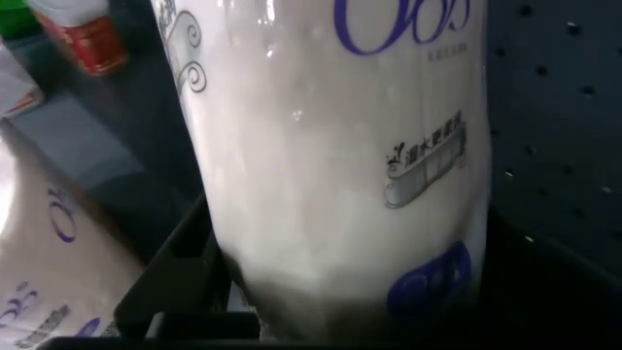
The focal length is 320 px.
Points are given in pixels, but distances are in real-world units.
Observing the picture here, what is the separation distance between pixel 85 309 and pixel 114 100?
0.303 meters

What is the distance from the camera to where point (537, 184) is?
0.241 meters

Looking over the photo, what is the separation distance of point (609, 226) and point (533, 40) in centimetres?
14.4

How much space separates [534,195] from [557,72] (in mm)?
97

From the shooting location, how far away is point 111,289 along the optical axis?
0.579ft

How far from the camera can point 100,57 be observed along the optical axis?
14.82 inches

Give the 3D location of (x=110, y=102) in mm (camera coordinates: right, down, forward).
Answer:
(-238, -86, 382)

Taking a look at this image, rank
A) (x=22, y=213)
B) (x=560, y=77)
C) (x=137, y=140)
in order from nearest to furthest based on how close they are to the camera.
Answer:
(x=22, y=213) → (x=560, y=77) → (x=137, y=140)

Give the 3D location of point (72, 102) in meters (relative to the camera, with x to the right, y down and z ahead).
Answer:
(-0.281, -0.085, 0.378)

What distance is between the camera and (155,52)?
1.409 ft

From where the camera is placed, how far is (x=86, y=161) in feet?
1.077

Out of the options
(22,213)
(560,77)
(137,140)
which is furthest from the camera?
(137,140)

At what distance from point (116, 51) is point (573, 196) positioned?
19.12 inches

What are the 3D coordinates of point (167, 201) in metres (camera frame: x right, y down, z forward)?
(-0.134, 0.027, 0.304)

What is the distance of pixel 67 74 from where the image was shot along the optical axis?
15.97 inches

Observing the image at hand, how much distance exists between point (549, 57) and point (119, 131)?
0.397m

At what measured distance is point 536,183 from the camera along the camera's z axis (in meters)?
0.241

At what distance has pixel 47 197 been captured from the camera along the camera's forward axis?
5.81 inches

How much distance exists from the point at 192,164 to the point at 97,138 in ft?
0.383

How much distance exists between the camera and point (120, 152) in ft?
1.110

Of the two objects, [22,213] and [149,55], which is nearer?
[22,213]

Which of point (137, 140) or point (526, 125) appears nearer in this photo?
point (526, 125)

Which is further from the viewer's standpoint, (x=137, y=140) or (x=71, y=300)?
(x=137, y=140)
